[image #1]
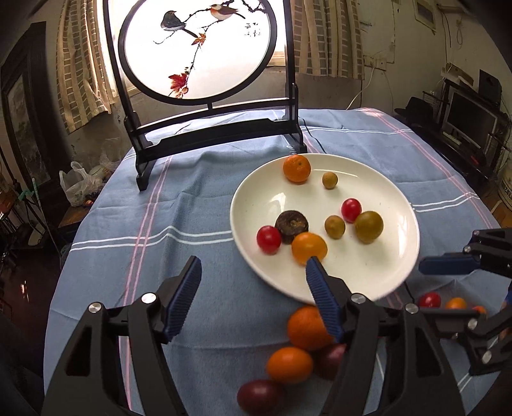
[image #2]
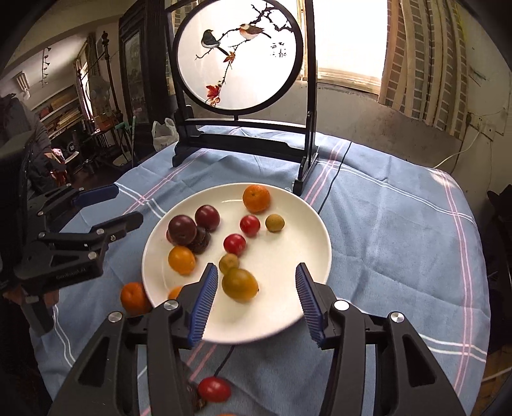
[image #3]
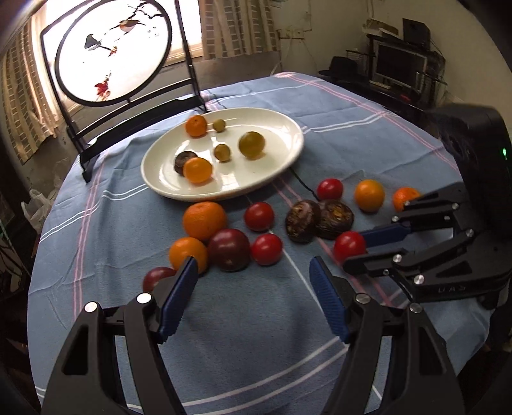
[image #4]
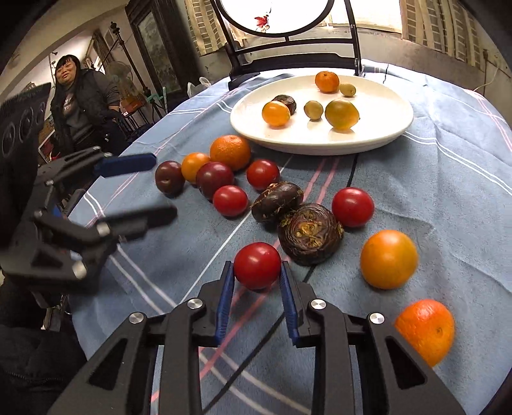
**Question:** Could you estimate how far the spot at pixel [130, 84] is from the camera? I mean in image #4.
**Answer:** 1.572 metres.

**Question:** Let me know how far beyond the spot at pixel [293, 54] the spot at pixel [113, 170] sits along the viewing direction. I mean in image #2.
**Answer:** 1.853 metres.

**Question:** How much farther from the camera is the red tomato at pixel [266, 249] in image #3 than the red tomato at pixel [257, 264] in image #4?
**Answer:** 0.060 metres.

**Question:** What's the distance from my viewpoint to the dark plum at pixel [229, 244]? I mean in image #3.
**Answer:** 0.166 metres.

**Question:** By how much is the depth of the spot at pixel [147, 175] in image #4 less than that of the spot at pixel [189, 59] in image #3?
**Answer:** 0.080 metres.

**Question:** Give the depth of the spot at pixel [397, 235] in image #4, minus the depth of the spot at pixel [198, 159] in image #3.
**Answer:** -0.149 metres.

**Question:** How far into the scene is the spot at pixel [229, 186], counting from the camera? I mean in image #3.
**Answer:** 0.249 metres.

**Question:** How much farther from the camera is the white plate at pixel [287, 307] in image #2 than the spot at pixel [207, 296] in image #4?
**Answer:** 0.116 metres.

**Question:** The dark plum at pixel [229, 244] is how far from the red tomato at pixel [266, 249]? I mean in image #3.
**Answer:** 0.032 metres.

